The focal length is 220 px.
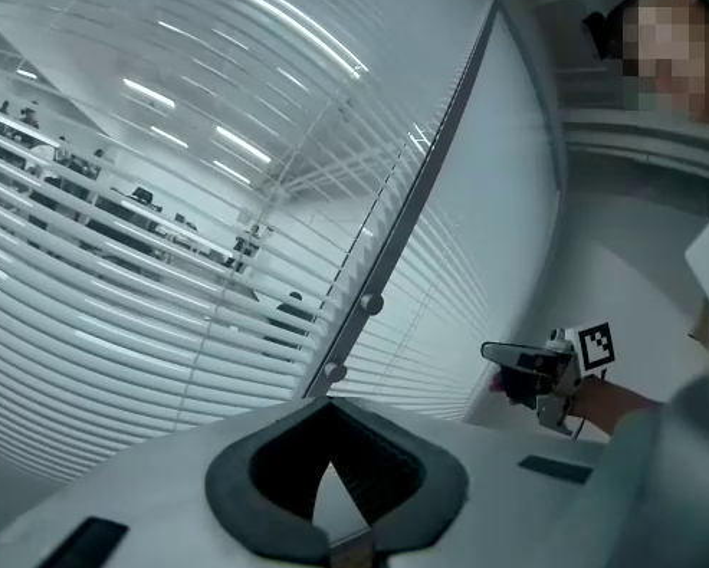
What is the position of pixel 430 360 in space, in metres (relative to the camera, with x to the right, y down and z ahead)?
(0.192, 0.187, 0.514)

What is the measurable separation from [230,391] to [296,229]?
0.224 m

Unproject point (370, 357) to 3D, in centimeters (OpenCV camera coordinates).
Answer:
(2.9, 12.8, 36.7)

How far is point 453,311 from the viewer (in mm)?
512

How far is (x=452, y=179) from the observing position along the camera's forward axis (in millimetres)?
378

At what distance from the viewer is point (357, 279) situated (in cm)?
30.7

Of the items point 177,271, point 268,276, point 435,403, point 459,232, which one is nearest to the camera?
point 177,271

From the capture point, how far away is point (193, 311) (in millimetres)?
191

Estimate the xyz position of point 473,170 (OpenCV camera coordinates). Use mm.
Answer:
(261, -244, 419)

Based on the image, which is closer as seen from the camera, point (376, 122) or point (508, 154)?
point (376, 122)

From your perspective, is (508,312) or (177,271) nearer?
(177,271)

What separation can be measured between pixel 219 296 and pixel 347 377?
0.793 feet

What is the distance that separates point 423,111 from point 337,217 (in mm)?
247

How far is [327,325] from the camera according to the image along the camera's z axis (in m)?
0.299

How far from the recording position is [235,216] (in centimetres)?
19.7

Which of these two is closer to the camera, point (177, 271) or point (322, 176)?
point (177, 271)

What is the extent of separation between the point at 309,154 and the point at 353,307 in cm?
20.1

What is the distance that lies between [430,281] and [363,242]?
18.4 centimetres

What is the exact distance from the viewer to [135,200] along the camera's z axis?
0.443 ft

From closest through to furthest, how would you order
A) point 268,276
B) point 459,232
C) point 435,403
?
point 268,276 < point 459,232 < point 435,403

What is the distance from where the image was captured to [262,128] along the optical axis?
0.188 metres

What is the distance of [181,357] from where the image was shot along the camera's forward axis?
0.190m

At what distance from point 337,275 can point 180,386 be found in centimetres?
24.5
